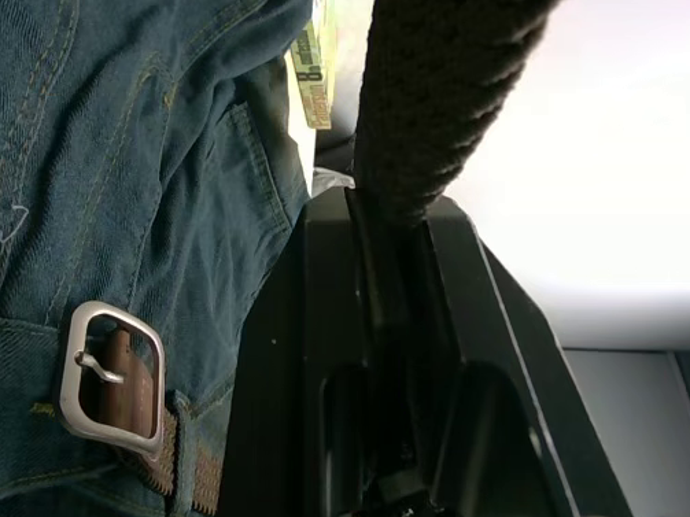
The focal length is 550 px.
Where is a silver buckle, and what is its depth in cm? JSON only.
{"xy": [74, 418], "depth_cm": 14.7}
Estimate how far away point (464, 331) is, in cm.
6.0
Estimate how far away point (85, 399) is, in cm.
15.9
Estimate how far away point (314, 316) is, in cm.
6.3
